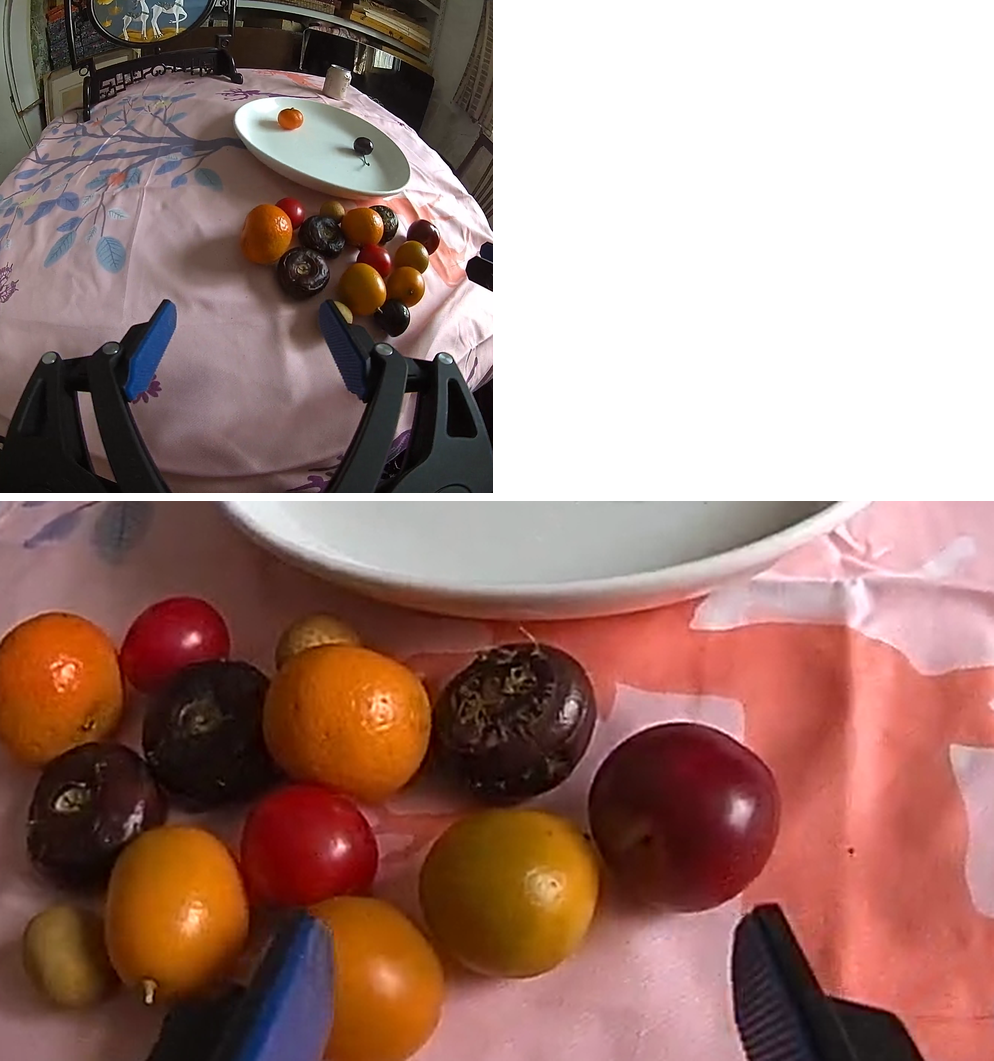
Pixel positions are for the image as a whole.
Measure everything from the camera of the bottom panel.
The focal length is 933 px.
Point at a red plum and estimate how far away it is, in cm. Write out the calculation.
Position in the image: (685, 814)
Edge pixels: (584, 816), (780, 816)
Apparent size = 780 − 584 = 196 px
Actual size ≈ 4.1 cm
Depth = focal length × actual size / apparent size = 933 × 4.1 / 196 = 19.5 cm
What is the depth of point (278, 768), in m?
0.230
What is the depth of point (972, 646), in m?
0.238
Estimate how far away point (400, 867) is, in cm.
21.8
